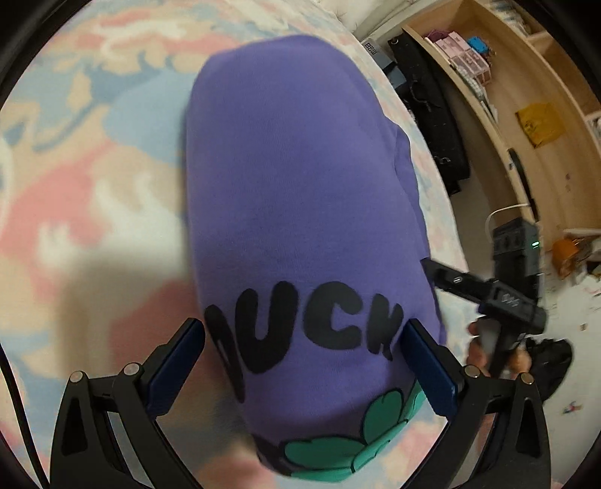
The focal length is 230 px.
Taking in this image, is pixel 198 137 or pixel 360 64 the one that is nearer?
pixel 198 137

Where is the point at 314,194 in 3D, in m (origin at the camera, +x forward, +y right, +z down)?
(0.082, 0.005, -0.022)

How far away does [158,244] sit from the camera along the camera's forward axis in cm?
10.3

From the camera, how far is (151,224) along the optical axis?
0.103 m

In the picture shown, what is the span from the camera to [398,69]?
28.87 inches

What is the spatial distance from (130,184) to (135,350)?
0.087m

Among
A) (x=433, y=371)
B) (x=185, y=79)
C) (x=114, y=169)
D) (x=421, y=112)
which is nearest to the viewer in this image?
(x=433, y=371)

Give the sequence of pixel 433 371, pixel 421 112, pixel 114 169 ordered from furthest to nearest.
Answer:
pixel 421 112
pixel 114 169
pixel 433 371

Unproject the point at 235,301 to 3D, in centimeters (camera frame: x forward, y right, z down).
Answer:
(7.9, -2.3, 1.6)

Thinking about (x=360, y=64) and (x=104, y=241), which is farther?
(x=360, y=64)

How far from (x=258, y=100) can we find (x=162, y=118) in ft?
0.280

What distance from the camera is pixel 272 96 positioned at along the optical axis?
8.4 cm

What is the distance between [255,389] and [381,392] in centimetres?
4.9

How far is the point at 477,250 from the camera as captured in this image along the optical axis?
845 millimetres

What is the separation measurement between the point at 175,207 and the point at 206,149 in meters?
0.039

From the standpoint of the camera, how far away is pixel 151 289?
98 mm

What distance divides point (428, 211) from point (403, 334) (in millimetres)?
328

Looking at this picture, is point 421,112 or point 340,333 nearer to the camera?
point 340,333

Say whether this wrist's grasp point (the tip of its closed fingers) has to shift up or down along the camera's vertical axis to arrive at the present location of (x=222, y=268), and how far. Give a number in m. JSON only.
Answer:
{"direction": "up", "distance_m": 0.030}

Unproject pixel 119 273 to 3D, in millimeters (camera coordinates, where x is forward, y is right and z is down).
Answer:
(87, -87, 9)

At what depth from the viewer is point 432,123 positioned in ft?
2.282

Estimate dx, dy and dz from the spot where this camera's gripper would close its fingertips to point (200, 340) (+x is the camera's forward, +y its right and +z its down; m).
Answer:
(-0.033, -0.046, 0.006)

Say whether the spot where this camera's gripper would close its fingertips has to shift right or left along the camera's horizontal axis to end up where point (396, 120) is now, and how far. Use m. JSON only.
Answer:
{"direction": "right", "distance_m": 0.203}

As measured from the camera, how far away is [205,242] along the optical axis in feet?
0.292

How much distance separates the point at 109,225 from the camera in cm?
8.7

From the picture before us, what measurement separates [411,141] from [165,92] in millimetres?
458

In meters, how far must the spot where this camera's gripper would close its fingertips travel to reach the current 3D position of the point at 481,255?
1.101
